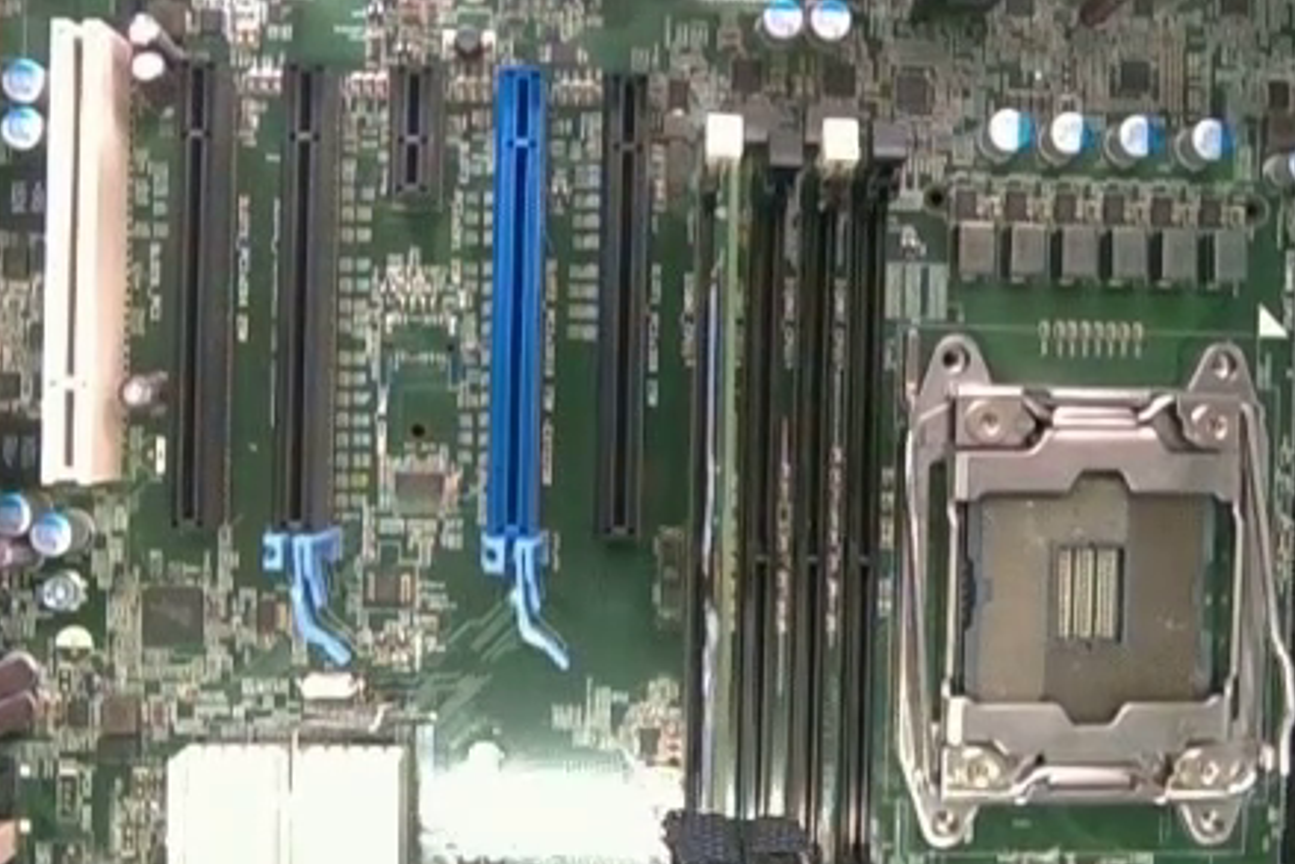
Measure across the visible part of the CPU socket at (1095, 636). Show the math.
True size ≈ 8.4 cm
Edges: (1095, 390), (1095, 800)
Size in the image = 800 - 390 = 410 px
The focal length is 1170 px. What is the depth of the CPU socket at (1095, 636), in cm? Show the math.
Distance = focal length * true size / size in the image = 1170 * 8.4 / 410 = 24.0 cm
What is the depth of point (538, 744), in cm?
23.4
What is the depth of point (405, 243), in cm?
23.3
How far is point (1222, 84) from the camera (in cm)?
24.1
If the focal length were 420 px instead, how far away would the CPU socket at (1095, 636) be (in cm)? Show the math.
Distance = focal length * true size / size in the image = 420 * 8.4 / 410 = 8.6 cm
